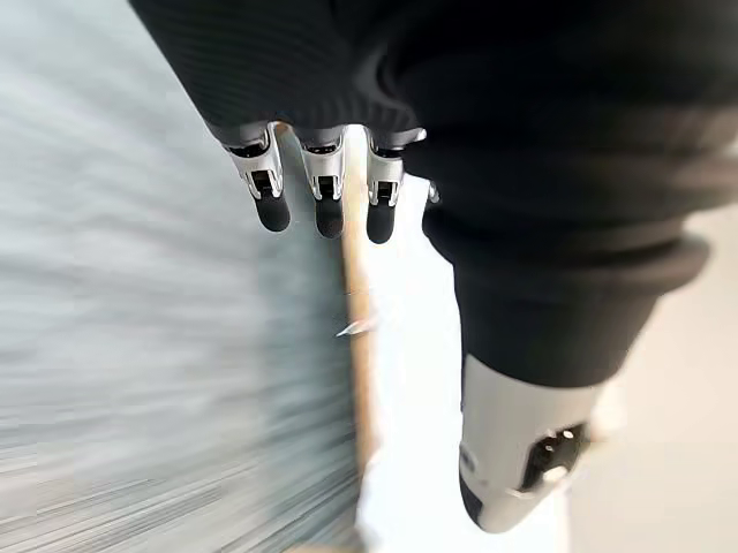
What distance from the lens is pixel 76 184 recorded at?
1.684 ft

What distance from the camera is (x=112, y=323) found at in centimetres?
51.2

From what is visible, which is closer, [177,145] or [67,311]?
[67,311]

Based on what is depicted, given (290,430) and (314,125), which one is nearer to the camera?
(314,125)

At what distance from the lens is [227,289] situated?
2.334 ft

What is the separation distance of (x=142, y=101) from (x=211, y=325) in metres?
0.411

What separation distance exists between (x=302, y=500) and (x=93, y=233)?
2.054 ft

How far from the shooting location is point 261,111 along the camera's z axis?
76 millimetres

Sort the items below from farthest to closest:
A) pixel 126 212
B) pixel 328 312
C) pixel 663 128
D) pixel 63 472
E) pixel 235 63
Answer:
1. pixel 328 312
2. pixel 126 212
3. pixel 63 472
4. pixel 235 63
5. pixel 663 128

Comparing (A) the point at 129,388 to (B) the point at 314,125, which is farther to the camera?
(A) the point at 129,388

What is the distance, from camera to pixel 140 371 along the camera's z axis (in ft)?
1.736

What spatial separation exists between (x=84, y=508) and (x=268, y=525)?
1.075 ft

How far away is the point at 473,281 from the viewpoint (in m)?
0.060

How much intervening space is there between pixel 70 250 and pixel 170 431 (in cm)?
29.1

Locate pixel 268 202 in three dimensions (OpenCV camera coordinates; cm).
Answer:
(-5.0, -4.4, 16.8)

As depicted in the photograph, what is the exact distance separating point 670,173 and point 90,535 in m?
0.627

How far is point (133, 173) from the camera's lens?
593 mm

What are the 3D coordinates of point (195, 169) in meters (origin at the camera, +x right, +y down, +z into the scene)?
(-0.352, -0.248, 0.704)

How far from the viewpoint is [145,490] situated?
50.2cm

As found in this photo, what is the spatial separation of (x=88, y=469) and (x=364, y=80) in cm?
58.3

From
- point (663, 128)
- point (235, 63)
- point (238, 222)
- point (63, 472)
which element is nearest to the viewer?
point (663, 128)

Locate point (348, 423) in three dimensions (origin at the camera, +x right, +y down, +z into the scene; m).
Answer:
(-0.074, 0.336, 0.955)

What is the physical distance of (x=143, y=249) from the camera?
580mm
